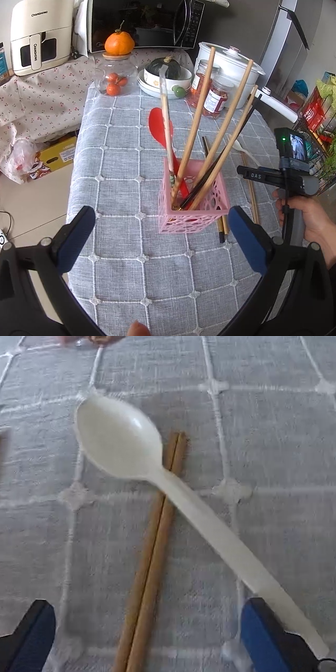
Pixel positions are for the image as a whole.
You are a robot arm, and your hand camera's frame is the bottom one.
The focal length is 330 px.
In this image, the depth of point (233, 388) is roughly 178 millimetres.
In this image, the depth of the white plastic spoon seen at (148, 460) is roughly 150 millimetres.
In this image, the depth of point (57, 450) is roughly 164 millimetres.
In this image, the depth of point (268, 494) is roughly 143 millimetres.
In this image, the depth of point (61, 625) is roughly 120 millimetres.
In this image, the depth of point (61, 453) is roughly 163 millimetres.
